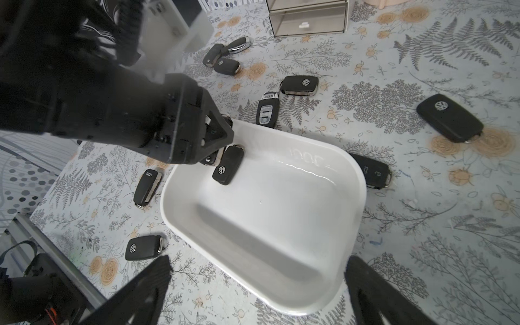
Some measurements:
Work out how far left or right the black fob seen at <296, 85> is from the claw.
(A) left: 7 centimetres (B) right: 7 centimetres
Answer: B
I'm trying to aim at the black car key seen at <455, 123> — tell me the sideways and up/down shift.
(A) right: 24 centimetres and down: 3 centimetres (B) left: 24 centimetres and up: 3 centimetres (C) right: 24 centimetres and up: 3 centimetres (D) left: 24 centimetres and down: 3 centimetres
Answer: C
If I want the jaws centered on the black fob seen at <296, 85> vertically in the wrist view, how far up or down do I go?
(A) down: 6 centimetres (B) up: 6 centimetres
Answer: B
How far forward of the tool tip is the black car key seen at <455, 123>, along the tool axis?
(A) 15 centimetres (B) 9 centimetres (C) 26 centimetres (D) 46 centimetres
Answer: A
